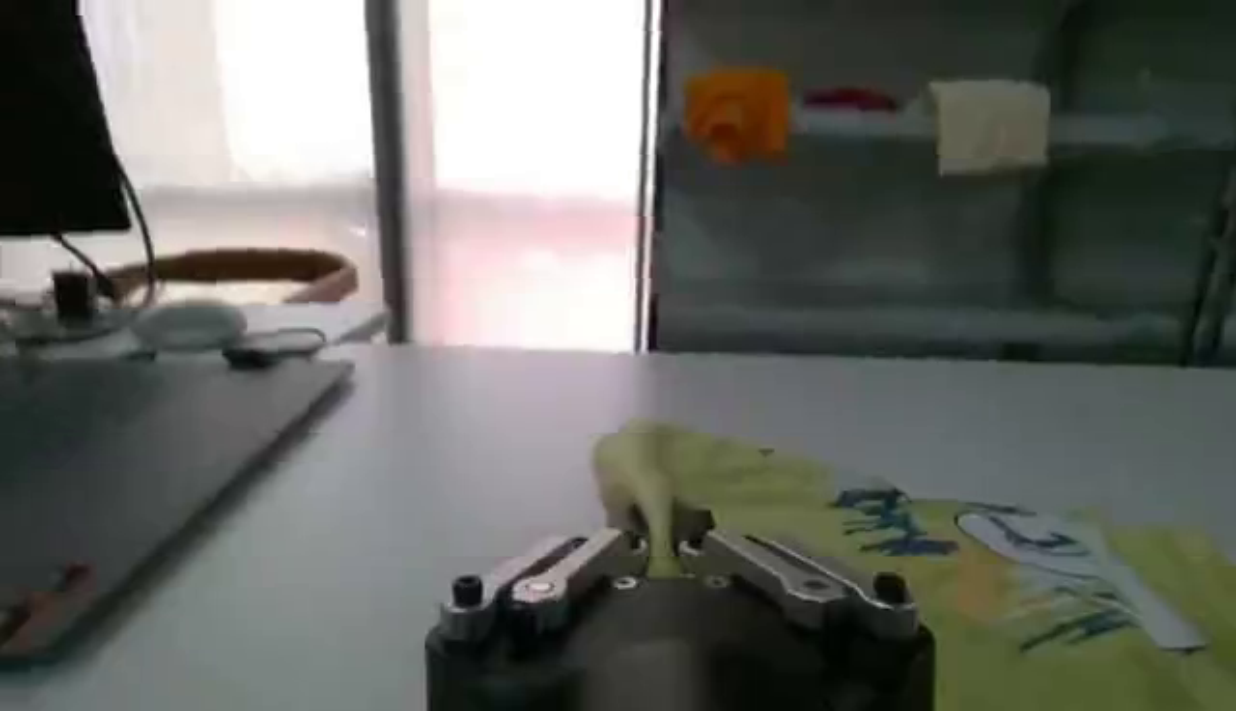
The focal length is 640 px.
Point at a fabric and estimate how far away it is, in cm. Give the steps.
Position in the image: (993, 114)
Edge pixels: (938, 129), (1049, 122)
Apparent size = √((1049 − 938)² + (129 − 122)²) = 111 px
Real size ≈ 19.8 cm
Distance = focal length × real size / apparent size = 640 × 19.8 / 111 = 114.2 cm
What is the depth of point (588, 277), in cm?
177.1
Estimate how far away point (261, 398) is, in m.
0.444
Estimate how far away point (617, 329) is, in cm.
180.8
